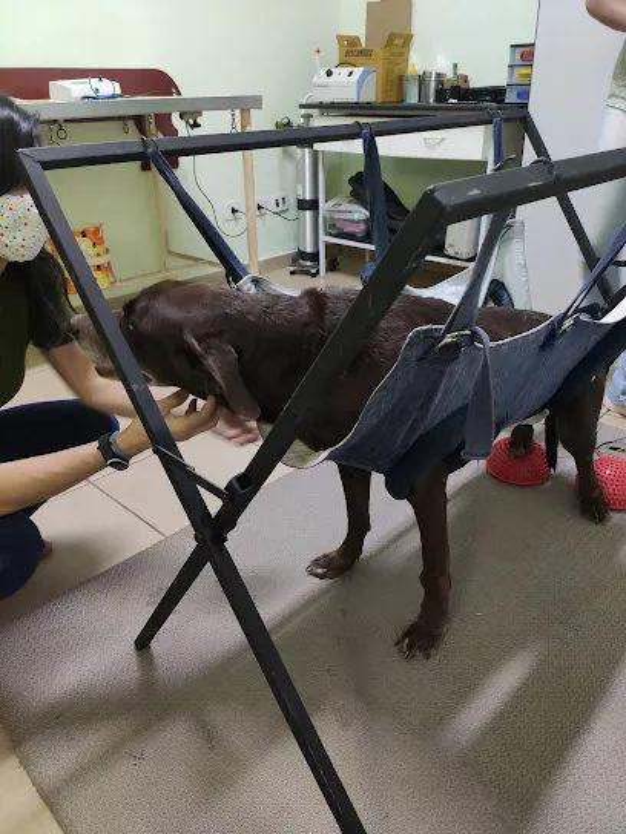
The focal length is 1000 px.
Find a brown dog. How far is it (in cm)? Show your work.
Position in the image: (281, 359)
Endpoints: (134, 299), (603, 520)
Apparent size = √((603 - 134)² + (520 - 299)²) = 518 px
Real size ≈ 112.2 cm
Distance from the camera = focal length · real size / apparent size = 1000 · 112.2 / 518 = 216.6 cm
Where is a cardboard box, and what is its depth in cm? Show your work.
Position in the image: (381, 62)
Endpoints: (338, 36), (402, 80)
Apparent size = √((402 - 338)² + (80 - 36)²) = 78 px
Real size ≈ 31.4 cm
Distance from the camera = focal length · real size / apparent size = 1000 · 31.4 / 78 = 402.6 cm
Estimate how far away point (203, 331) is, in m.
2.134
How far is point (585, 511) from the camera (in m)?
2.628
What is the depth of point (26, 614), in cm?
239.9
